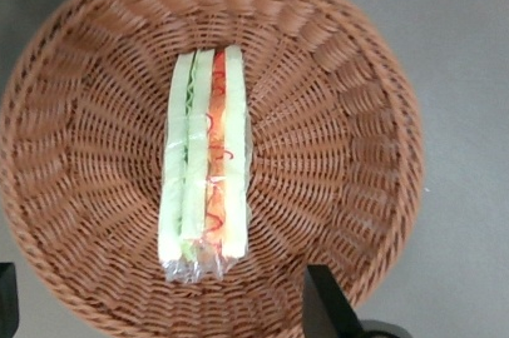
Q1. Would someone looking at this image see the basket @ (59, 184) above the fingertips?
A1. yes

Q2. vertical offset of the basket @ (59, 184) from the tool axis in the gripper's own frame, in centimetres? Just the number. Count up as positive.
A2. -3.6

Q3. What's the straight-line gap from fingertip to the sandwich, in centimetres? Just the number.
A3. 12.2

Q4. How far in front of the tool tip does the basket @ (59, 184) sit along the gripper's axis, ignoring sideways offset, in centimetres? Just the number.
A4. 20.9

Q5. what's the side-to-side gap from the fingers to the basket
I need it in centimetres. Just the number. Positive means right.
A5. -9.5

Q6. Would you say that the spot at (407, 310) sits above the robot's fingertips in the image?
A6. no

